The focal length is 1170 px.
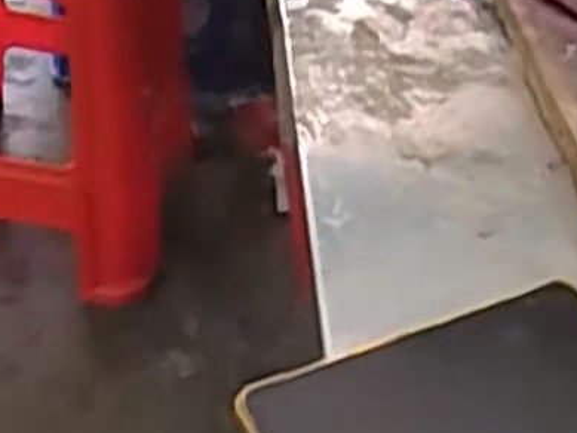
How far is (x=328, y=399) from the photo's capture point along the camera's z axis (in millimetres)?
457

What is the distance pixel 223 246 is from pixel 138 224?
125 mm

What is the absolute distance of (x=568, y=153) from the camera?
0.589 metres

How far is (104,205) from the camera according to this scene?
1.445 metres

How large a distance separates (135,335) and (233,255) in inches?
6.90

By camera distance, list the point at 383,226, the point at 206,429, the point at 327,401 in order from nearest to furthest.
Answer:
1. the point at 327,401
2. the point at 383,226
3. the point at 206,429

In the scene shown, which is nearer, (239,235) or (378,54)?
(378,54)

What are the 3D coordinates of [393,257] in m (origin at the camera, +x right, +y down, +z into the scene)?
(0.047, 0.018, 0.535)

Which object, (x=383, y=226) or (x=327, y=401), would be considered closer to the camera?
(x=327, y=401)

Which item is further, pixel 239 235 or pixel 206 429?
pixel 239 235

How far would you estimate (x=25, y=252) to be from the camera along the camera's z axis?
147.7cm

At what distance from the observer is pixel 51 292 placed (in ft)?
4.852

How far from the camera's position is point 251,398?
0.451 meters

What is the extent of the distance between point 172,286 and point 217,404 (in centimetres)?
21.4

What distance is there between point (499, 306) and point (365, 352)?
63 mm

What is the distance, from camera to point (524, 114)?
2.029ft

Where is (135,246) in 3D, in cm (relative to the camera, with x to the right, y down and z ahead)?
(-19.7, 3.9, 150.1)

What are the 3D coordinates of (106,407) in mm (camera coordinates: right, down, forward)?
(-215, 225, 1381)

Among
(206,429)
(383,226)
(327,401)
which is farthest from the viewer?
(206,429)

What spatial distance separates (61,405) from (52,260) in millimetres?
193

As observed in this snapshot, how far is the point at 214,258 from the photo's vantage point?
155.2cm

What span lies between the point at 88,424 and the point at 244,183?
0.456 metres

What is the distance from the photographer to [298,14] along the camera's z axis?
686 millimetres
